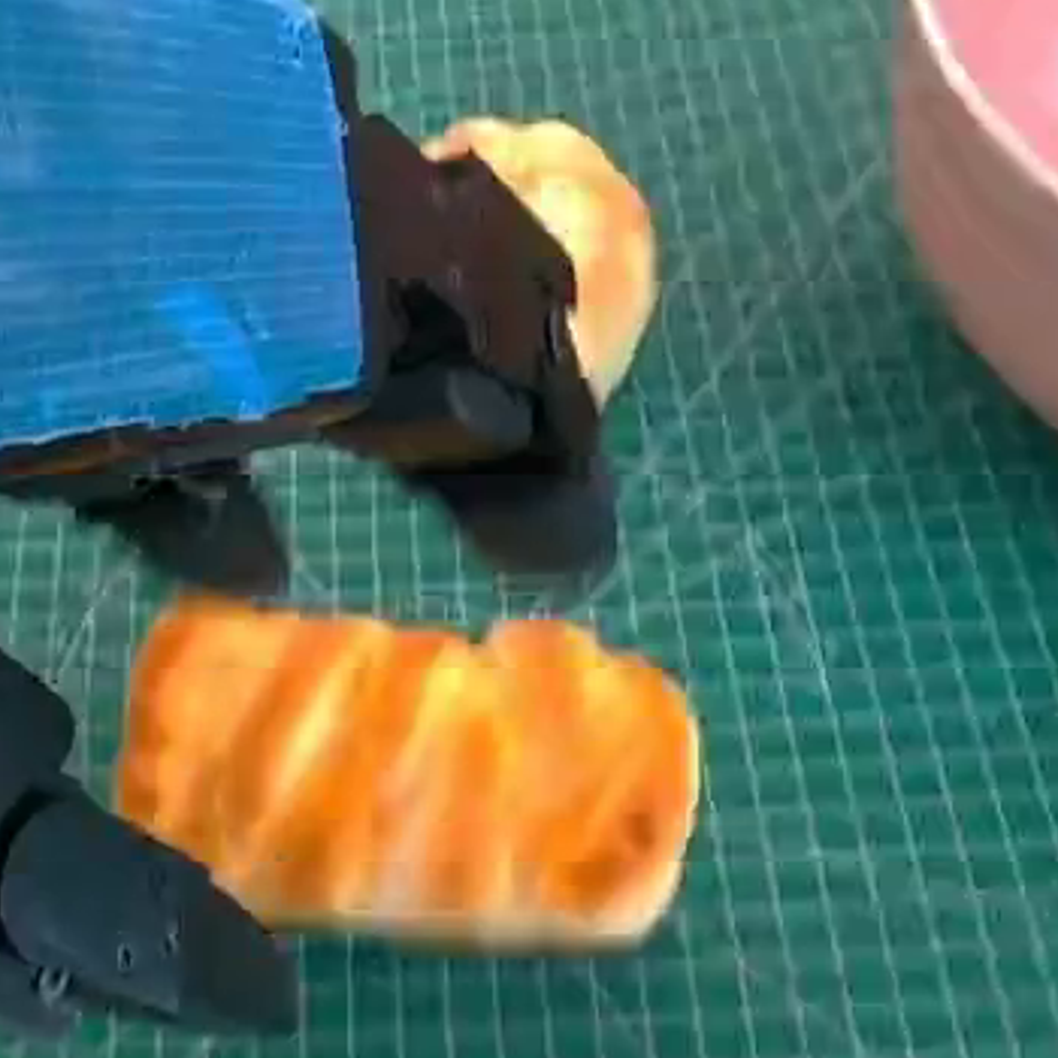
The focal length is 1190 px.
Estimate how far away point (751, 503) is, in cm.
27.9
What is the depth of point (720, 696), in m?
0.258
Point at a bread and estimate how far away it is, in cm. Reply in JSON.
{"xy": [361, 775], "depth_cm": 21.2}
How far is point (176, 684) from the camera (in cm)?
22.2
